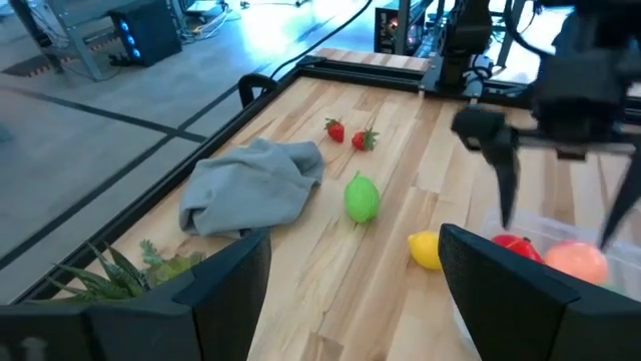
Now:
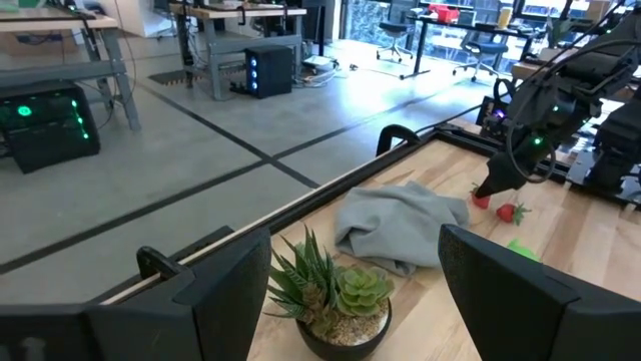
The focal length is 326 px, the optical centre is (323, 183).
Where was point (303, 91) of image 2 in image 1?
[196, 46]
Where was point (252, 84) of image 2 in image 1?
[134, 52]
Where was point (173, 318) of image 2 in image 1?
on the gripper
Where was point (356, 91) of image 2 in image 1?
[253, 32]
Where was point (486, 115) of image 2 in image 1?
[382, 27]
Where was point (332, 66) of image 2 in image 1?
[220, 9]
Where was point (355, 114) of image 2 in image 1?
[257, 58]
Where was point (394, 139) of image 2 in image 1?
[254, 90]
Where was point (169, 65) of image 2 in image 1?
[23, 52]
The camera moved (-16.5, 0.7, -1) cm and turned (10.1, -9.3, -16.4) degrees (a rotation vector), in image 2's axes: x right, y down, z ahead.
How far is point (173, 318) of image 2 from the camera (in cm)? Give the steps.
Same point in image 1: it moves with the camera, so can't triangulate
Depth by eye ≈ 5.3 cm
